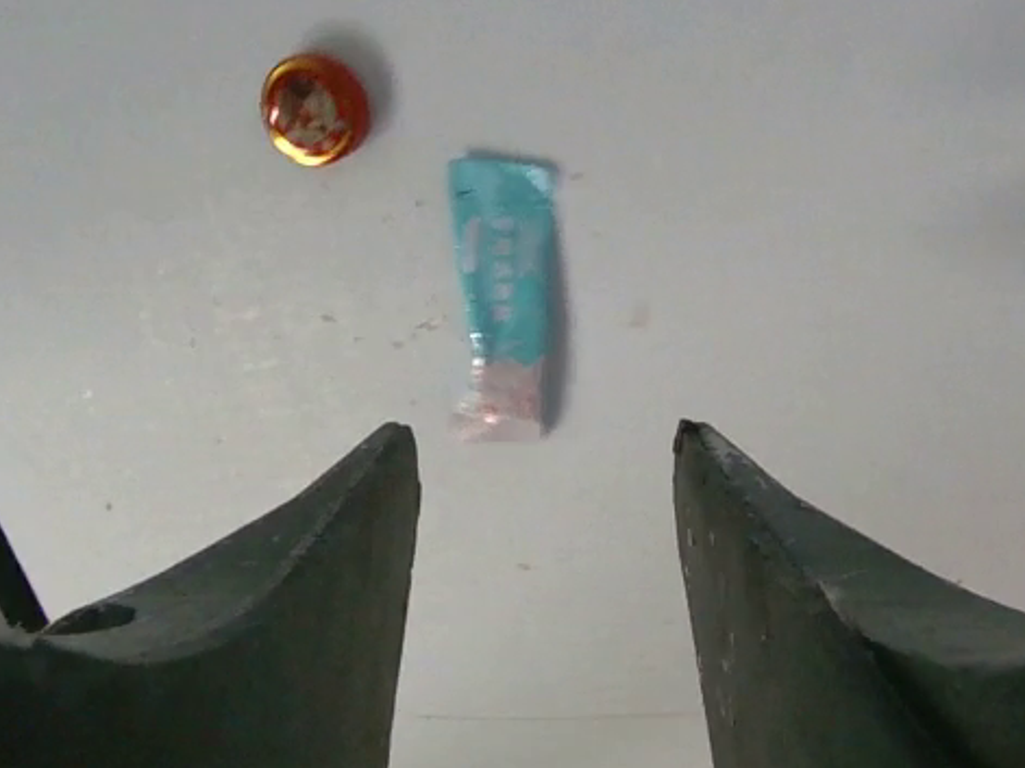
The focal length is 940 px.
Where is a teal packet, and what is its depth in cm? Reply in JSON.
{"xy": [497, 188], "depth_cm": 21.7}
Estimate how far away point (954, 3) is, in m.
0.177
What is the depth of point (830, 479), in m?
0.223
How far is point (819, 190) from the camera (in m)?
0.198
